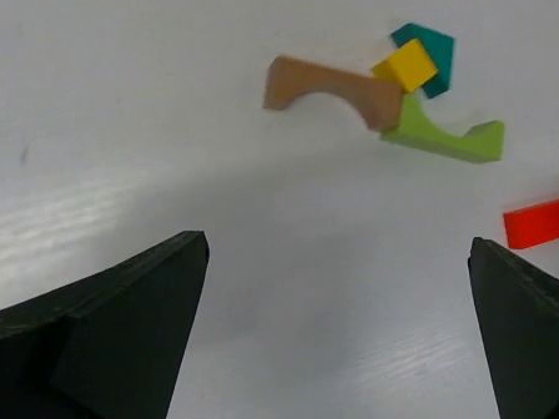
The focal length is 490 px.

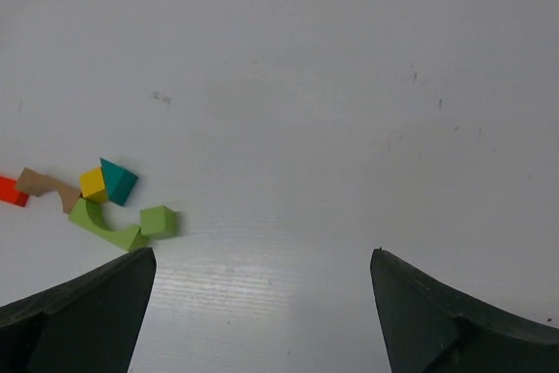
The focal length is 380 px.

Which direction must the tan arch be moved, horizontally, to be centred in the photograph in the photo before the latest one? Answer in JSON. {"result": "left"}
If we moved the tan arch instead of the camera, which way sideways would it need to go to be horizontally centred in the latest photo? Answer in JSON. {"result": "right"}
